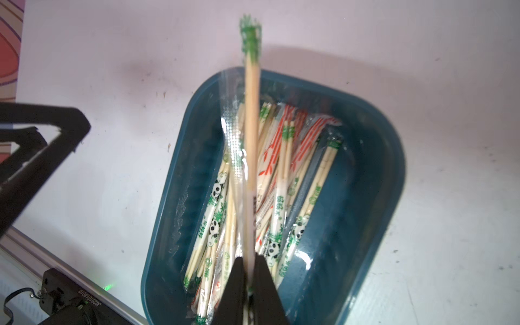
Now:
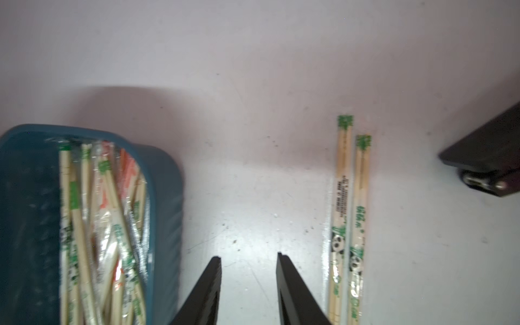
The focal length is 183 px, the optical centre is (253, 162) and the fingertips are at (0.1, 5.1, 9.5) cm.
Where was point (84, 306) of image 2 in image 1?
[223, 266]
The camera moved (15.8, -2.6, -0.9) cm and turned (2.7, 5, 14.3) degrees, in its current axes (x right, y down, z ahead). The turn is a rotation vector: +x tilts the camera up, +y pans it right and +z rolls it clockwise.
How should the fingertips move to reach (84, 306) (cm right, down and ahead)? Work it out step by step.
Match in image 1: (223, 266)
Lens distortion: small
Without the rotation = (223, 266) rotated by (-2.7, -5, -14.3) degrees = (234, 285)
Disparity in x = 234 - 84 = 150 px
Pixels from centre = 234 - 253 = -19 px
Depth = (focal length · move right - pixels from centre · move ahead) / disparity = (183 · 15.8 - (-19) · (-0.9)) / 150 = (2891.4 - 17.1) / 150 = 2874.3 / 150 = 19.2 cm
Right of the camera ≈ -17.8 cm
Down from the camera ≈ 14.2 cm
Offset = (right, down, depth) - fingertips = (-17.8, 14.2, 19.2) - (0.1, 5.1, 9.5) = (-17.9, 9.1, 9.7) cm
Would closing now pinch that exact spot? no
